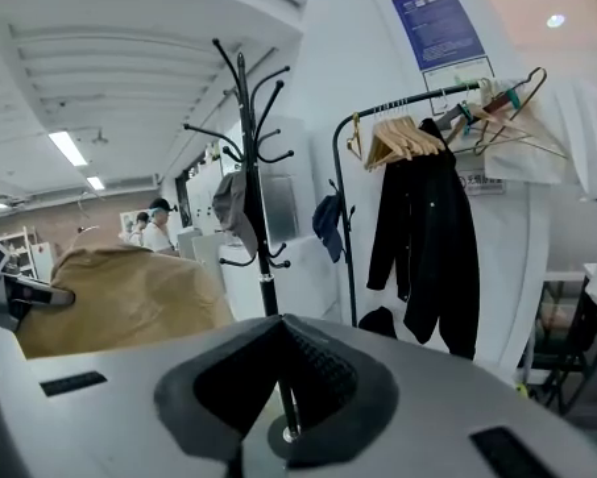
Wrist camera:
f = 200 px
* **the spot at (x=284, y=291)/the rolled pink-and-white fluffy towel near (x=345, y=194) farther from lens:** Rolled pink-and-white fluffy towel not visible.
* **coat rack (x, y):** (x=252, y=173)
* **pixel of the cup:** Not in the image.
